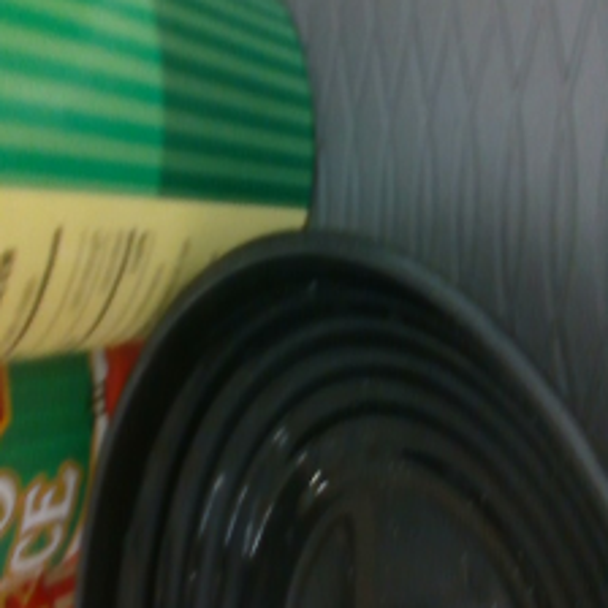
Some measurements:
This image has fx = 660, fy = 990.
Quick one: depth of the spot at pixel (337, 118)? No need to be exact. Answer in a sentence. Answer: Its depth is about 16 cm.
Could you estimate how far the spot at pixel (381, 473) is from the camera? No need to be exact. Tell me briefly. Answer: About 15 cm from the camera.
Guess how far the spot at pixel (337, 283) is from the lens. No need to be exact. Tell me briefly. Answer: Somewhere near 13 cm.
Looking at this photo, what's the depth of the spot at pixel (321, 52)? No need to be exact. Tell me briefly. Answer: Roughly 17 cm from the viewpoint.
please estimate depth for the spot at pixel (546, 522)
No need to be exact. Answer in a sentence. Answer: That's 13 cm.
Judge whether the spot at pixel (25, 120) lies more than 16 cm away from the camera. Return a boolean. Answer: False
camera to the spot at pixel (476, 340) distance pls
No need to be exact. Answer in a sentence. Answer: It's 10 cm away.
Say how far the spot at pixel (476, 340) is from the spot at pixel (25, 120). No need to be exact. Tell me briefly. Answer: roughly 7 cm
